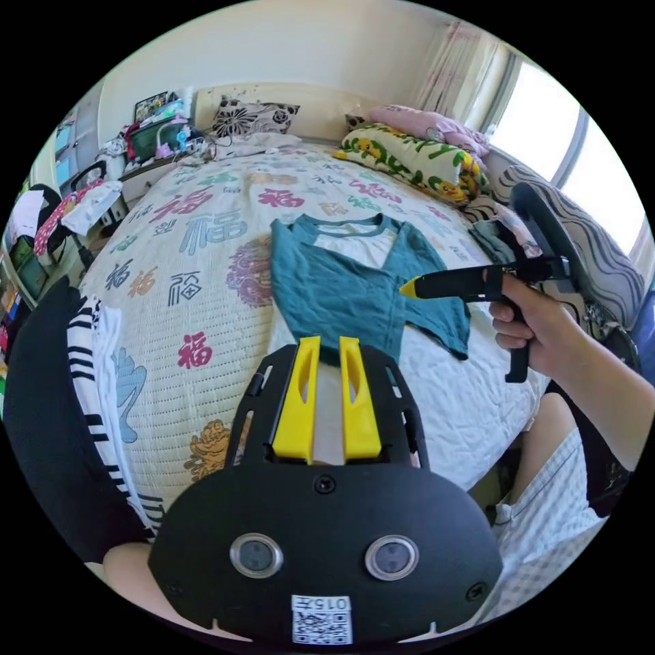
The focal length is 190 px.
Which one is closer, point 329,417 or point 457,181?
point 329,417

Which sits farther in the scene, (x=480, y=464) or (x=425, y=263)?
(x=425, y=263)

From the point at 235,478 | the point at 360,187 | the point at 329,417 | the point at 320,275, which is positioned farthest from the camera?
the point at 360,187

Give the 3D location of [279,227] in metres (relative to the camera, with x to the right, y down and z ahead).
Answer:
(-0.098, -0.197, 0.315)

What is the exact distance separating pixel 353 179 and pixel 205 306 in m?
0.79

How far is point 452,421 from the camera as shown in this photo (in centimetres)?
22.6

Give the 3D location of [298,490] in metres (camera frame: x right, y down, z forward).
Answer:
(-0.010, 0.045, 0.044)

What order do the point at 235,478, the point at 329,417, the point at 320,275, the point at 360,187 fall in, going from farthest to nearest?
the point at 360,187 → the point at 320,275 → the point at 329,417 → the point at 235,478

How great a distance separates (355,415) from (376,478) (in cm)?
2.9

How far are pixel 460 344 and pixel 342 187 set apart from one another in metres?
0.63

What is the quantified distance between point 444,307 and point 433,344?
0.10m

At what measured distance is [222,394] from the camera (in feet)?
0.64

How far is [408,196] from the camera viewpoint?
707 mm

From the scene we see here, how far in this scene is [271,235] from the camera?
1.142 feet

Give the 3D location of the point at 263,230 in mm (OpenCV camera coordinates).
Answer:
(-145, -215, 352)

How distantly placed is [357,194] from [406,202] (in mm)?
240

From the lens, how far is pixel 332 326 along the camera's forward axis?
0.26 meters

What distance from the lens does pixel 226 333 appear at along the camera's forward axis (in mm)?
232

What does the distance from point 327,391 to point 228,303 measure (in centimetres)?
18.8

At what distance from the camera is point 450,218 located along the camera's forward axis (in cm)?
72.0

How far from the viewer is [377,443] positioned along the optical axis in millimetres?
63

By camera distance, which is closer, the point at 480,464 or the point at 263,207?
the point at 480,464

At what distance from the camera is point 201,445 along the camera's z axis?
161 millimetres
